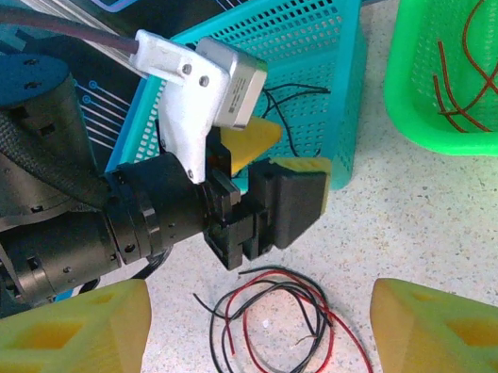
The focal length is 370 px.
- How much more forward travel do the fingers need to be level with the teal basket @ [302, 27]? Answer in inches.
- 17 in.
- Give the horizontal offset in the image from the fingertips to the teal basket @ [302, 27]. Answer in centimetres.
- 6 cm to the right, roughly.
